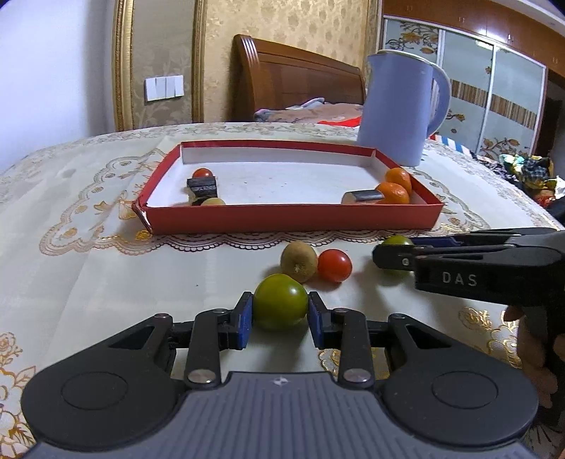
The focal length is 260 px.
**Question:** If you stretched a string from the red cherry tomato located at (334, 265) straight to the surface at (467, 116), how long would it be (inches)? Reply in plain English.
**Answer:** The distance from the red cherry tomato located at (334, 265) to the surface at (467, 116) is 144.9in.

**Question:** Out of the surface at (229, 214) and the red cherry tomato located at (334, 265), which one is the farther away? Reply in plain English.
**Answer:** Between the surface at (229, 214) and the red cherry tomato located at (334, 265), the one lying at greater depth is the surface at (229, 214).

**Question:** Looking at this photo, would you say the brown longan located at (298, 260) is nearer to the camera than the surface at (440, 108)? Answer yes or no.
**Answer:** Yes.

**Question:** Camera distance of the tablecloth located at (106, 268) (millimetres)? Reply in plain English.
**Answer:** In this image, the depth of the tablecloth located at (106, 268) is roughly 185mm.

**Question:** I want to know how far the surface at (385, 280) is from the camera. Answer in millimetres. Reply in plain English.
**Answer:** The surface at (385, 280) is at a depth of 204mm.

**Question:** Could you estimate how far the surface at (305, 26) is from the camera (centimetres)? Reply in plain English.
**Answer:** The camera is separated from the surface at (305, 26) by 139.2cm.

